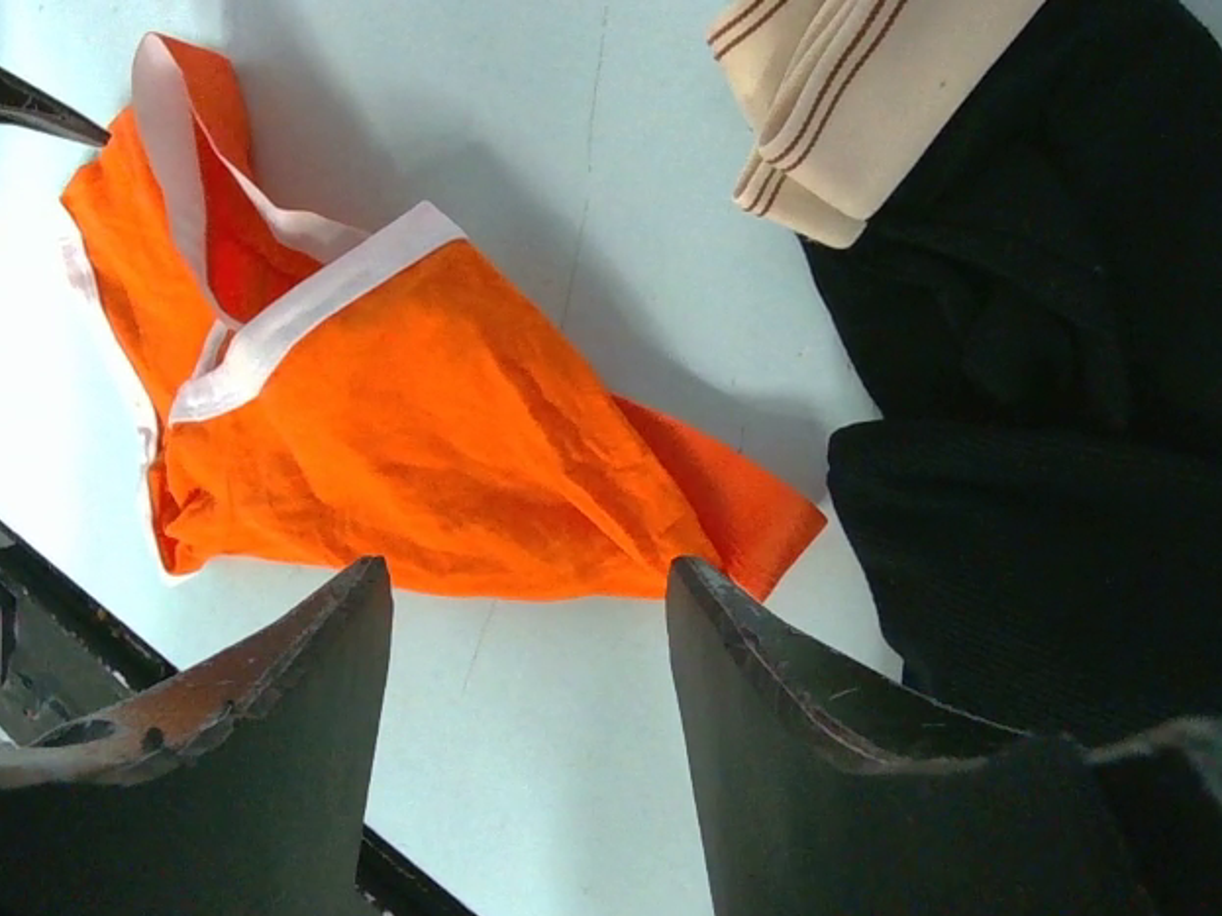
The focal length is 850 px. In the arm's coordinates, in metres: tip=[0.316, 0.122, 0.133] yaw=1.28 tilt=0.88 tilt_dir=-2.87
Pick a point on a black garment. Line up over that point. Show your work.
Black garment: at (1107, 393)
Spot straight below the gripper: (735, 479)
Error right in the image: about 0.085 m
Error up in the image: about 0.030 m
Image right, in the arm's axes = (cos(yaw), sin(yaw)) = (cos(1.28), sin(1.28)) = (0.287, 0.958)
Image up, in the arm's axes = (-sin(yaw), cos(yaw)) = (-0.958, 0.287)
Move = error right * image right + error up * image up = 0.085 * (0.287, 0.958) + 0.030 * (-0.958, 0.287) = (-0.004, 0.090) m
Target = tip + move = (0.316, 0.122) + (-0.004, 0.090) = (0.312, 0.212) m
Length of the move = sqrt((-0.004)^2 + 0.090^2) = 0.090 m
Already lined up (within 0.02 m)? 0.090 >= 0.02, so no
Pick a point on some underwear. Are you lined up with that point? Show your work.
Underwear: at (420, 432)
Spot straight below the gripper: (735, 479)
Error right in the image: about -0.104 m
Error up in the image: about 0.008 m
Image right, in the arm's axes = (cos(yaw), sin(yaw)) = (cos(1.28), sin(1.28)) = (0.287, 0.958)
Image up, in the arm's axes = (-sin(yaw), cos(yaw)) = (-0.958, 0.287)
Move = error right * image right + error up * image up = -0.104 * (0.287, 0.958) + 0.008 * (-0.958, 0.287) = (-0.038, -0.097) m
Target = tip + move = (0.316, 0.122) + (-0.038, -0.097) = (0.278, 0.025) m
Length of the move = sqrt((-0.038)^2 + (-0.097)^2) = 0.104 m
Lined up (within 0.02 m)? 0.104 >= 0.02, so no
